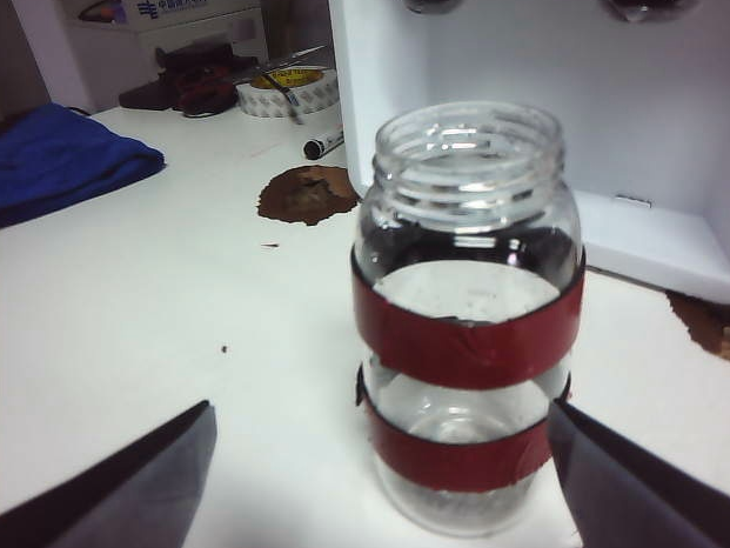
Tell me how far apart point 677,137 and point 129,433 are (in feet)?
0.99

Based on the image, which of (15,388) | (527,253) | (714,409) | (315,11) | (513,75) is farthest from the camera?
(315,11)

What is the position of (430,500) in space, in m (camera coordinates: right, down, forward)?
(0.021, 0.071, 0.168)

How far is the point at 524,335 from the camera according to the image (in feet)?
0.42

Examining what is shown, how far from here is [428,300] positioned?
128 millimetres

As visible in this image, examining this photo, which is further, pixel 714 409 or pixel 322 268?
pixel 322 268

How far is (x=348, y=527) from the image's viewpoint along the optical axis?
0.612 ft

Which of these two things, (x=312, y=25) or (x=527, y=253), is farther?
(x=312, y=25)

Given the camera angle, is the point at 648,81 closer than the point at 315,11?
Yes

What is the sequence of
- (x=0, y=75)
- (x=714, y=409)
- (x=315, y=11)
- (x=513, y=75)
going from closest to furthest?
(x=714, y=409), (x=513, y=75), (x=315, y=11), (x=0, y=75)

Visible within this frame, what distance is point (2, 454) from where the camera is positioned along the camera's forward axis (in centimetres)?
22.6

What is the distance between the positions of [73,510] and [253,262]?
269 mm

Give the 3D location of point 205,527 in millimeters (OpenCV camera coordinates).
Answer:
(-56, 90, 191)

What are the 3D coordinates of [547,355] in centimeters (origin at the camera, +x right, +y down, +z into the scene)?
(4.6, 2.1, 13.5)

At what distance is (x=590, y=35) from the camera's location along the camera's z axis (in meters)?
0.28

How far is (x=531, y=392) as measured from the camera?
0.466 ft

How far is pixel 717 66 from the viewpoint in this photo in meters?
0.25

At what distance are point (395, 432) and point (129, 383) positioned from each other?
0.16 meters

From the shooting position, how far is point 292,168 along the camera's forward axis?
463mm

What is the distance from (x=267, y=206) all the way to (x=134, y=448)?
1.059ft

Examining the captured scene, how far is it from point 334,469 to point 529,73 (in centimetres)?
24.4

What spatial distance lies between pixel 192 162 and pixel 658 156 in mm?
379

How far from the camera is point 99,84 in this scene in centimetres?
191.8
